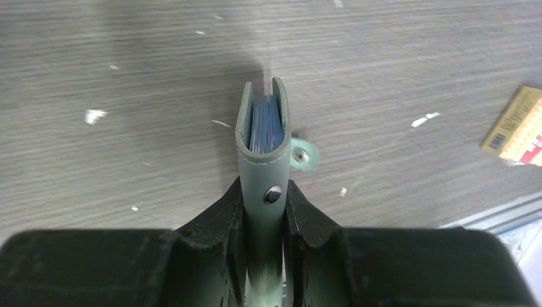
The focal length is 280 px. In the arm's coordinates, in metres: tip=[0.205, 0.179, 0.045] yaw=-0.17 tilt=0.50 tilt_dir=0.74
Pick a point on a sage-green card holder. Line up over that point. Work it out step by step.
Sage-green card holder: at (262, 160)
Spot straight below the gripper: (248, 152)
Offset right in the picture ≈ -0.015 m (as if seen from straight overhead; perspective puts the point's pixel right of the landing spot)
Offset up in the picture ≈ 0.043 m (as if seen from straight overhead; perspective puts the point's pixel below the landing spot)
Picture right, in the arm's axes = (cos(yaw), sin(yaw)) = (cos(-0.17), sin(-0.17)) = (0.986, -0.169)
Picture up, in the arm's axes = (-sin(yaw), cos(yaw)) = (0.169, 0.986)
Move = offset right · picture right + offset up · picture up = -0.015 · (0.986, -0.169) + 0.043 · (0.169, 0.986) = (-0.008, 0.045) m
New position = tip + move = (0.205, 0.179) + (-0.008, 0.045) = (0.197, 0.224) m
Distance to move = √((-0.008)² + 0.045²) = 0.046 m
Lined up to begin with (within 0.02 m)? 0.046 ≥ 0.02, so no
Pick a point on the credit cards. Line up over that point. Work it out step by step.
Credit cards: at (266, 125)
Spot straight below the gripper: (248, 152)
Offset right in the picture ≈ -0.003 m
Offset up in the picture ≈ 0.040 m
Picture right, in the arm's axes = (cos(yaw), sin(yaw)) = (cos(-0.17), sin(-0.17)) = (0.986, -0.169)
Picture up, in the arm's axes = (-sin(yaw), cos(yaw)) = (0.169, 0.986)
Move = offset right · picture right + offset up · picture up = -0.003 · (0.986, -0.169) + 0.040 · (0.169, 0.986) = (0.004, 0.040) m
New position = tip + move = (0.205, 0.179) + (0.004, 0.040) = (0.209, 0.219) m
Distance to move = √(0.004² + 0.040²) = 0.040 m
Lined up to begin with (within 0.02 m)? 0.040 ≥ 0.02, so no
